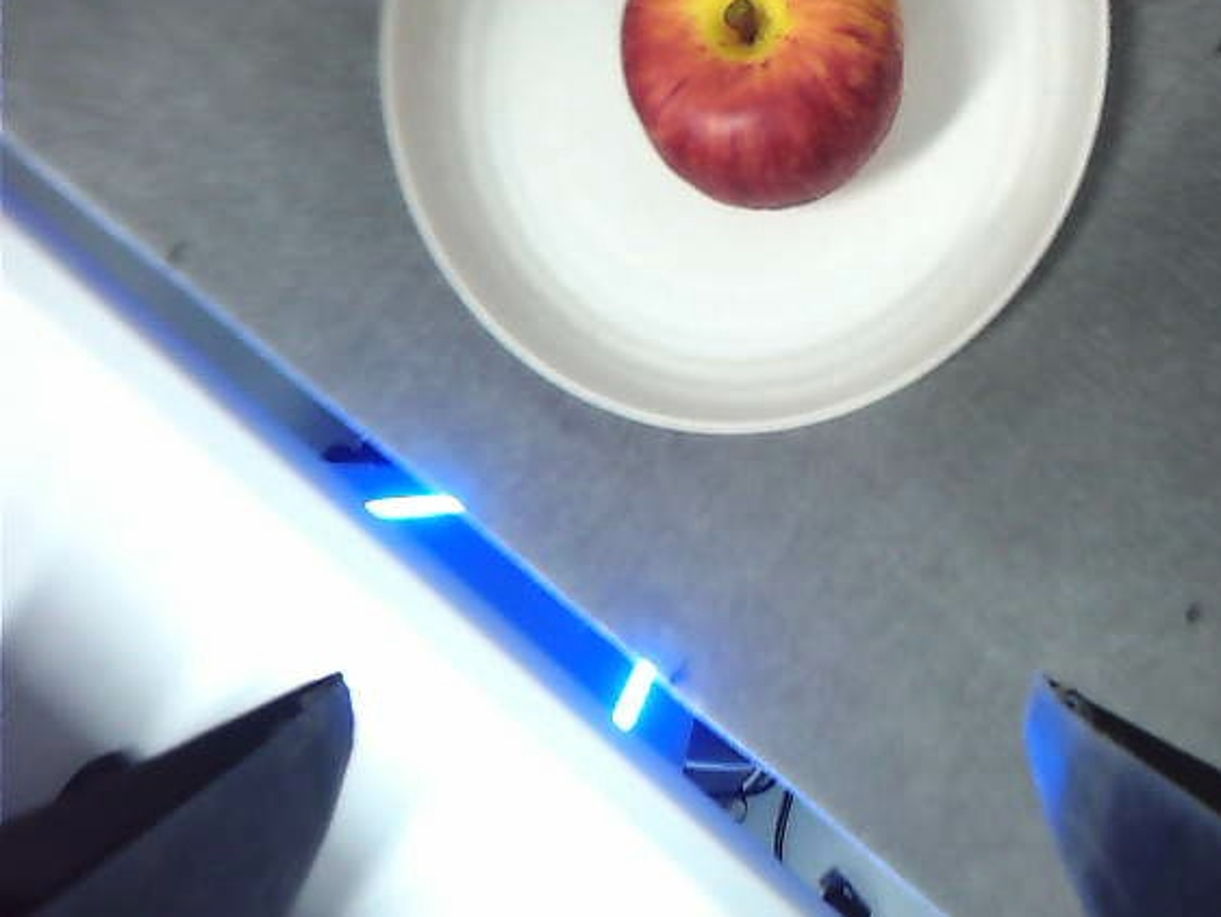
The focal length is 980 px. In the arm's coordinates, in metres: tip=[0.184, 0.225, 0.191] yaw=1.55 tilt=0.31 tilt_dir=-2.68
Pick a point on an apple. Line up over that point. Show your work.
Apple: pixel (765, 94)
Going straight down, the gripper lands at: (790, 534)
Offset right in the picture: about -0.005 m
Offset up in the picture: about 0.113 m
Picture right, in the arm's axes = (cos(yaw), sin(yaw)) = (cos(1.55), sin(1.55)) = (0.021, 1.000)
Picture up, in the arm's axes = (-sin(yaw), cos(yaw)) = (-1.000, 0.021)
Move = offset right * picture right + offset up * picture up = -0.005 * (0.021, 1.000) + 0.113 * (-1.000, 0.021) = (-0.113, -0.003) m
New position = tip + move = (0.184, 0.225) + (-0.113, -0.003) = (0.071, 0.222) m
Length of the move = sqrt((-0.113)^2 + (-0.003)^2) = 0.113 m
Lined up before the move (within 0.02 m)? 0.113 >= 0.02, so no
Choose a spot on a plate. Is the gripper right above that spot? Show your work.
Plate: pixel (687, 311)
Going straight down, the gripper lands at: (790, 534)
Offset right in the picture: about -0.033 m
Offset up in the picture: about 0.069 m
Picture right, in the arm's axes = (cos(yaw), sin(yaw)) = (cos(1.55), sin(1.55)) = (0.021, 1.000)
Picture up, in the arm's axes = (-sin(yaw), cos(yaw)) = (-1.000, 0.021)
Move = offset right * picture right + offset up * picture up = -0.033 * (0.021, 1.000) + 0.069 * (-1.000, 0.021) = (-0.070, -0.032) m
New position = tip + move = (0.184, 0.225) + (-0.070, -0.032) = (0.114, 0.193) m
Length of the move = sqrt((-0.070)^2 + (-0.032)^2) = 0.077 m
Lined up (within 0.02 m)? 0.077 >= 0.02, so no
